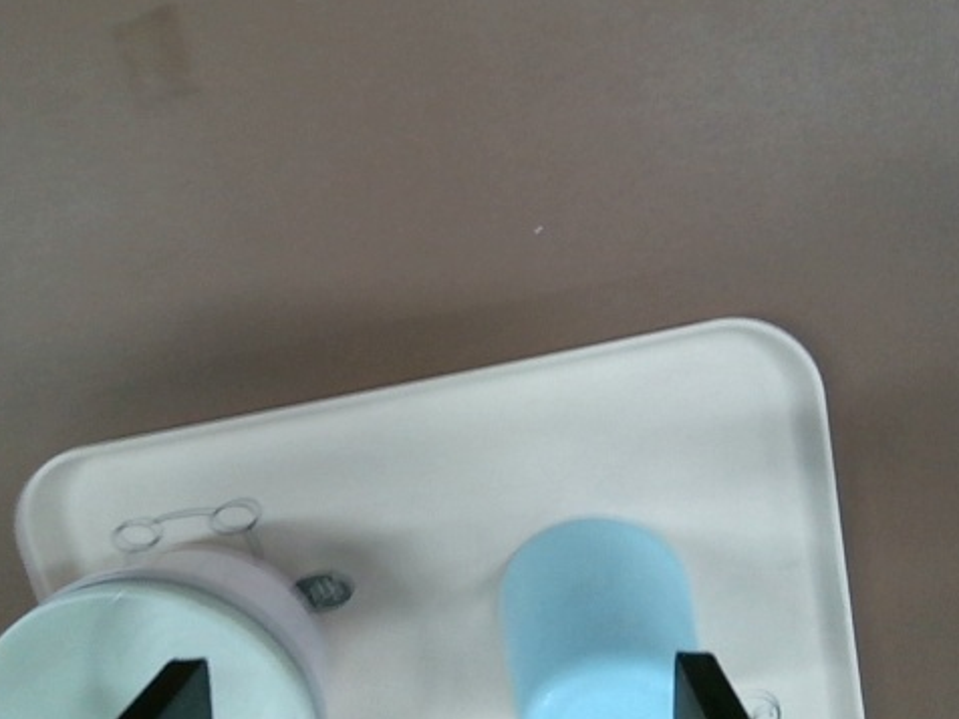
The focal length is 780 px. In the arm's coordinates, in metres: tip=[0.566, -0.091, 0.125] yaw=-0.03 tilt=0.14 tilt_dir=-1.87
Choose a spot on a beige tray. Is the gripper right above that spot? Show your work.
Beige tray: pixel (448, 470)
Where the gripper would land: (482, 460)
Offset right in the picture: about -0.013 m
Offset up in the picture: about -0.004 m
Picture right, in the arm's axes = (cos(yaw), sin(yaw)) = (cos(-0.03), sin(-0.03)) = (1.000, -0.030)
Picture up, in the arm's axes = (-sin(yaw), cos(yaw)) = (0.030, 1.000)
Move = offset right * picture right + offset up * picture up = -0.013 * (1.000, -0.030) + (-0.004) * (0.030, 1.000) = (-0.013, -0.004) m
Goal = tip + move = (0.566, -0.091) + (-0.013, -0.004) = (0.553, -0.095) m
Length of the move = sqrt((-0.013)^2 + (-0.004)^2) = 0.014 m
Lined up (within 0.02 m)? 0.014 < 0.02, so yes
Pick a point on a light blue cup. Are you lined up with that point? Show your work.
Light blue cup: pixel (601, 671)
Where the gripper would land: (482, 460)
Offset right in the picture: about 0.037 m
Offset up in the picture: about -0.033 m
Picture right, in the arm's axes = (cos(yaw), sin(yaw)) = (cos(-0.03), sin(-0.03)) = (1.000, -0.030)
Picture up, in the arm's axes = (-sin(yaw), cos(yaw)) = (0.030, 1.000)
Move = offset right * picture right + offset up * picture up = 0.037 * (1.000, -0.030) + (-0.033) * (0.030, 1.000) = (0.036, -0.034) m
Goal = tip + move = (0.566, -0.091) + (0.036, -0.034) = (0.602, -0.125) m
Length of the move = sqrt(0.036^2 + (-0.034)^2) = 0.050 m
Lined up (within 0.02 m)? 0.050 >= 0.02, so no
